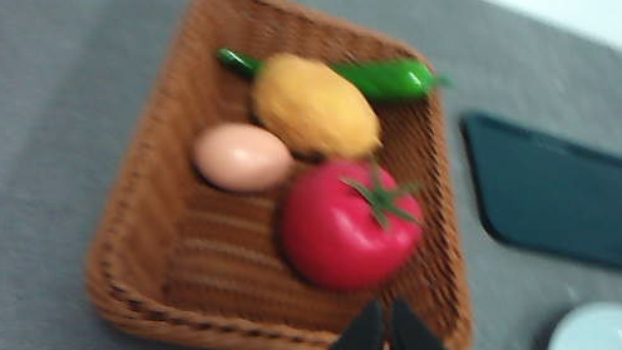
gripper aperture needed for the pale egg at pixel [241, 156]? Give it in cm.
4.3cm.
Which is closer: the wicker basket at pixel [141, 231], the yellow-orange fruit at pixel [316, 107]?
The wicker basket.
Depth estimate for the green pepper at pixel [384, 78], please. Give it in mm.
433mm.
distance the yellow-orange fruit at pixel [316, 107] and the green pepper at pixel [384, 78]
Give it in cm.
7.7cm.
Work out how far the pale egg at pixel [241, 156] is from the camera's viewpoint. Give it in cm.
34.5cm.
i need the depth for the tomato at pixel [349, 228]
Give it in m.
0.305m.
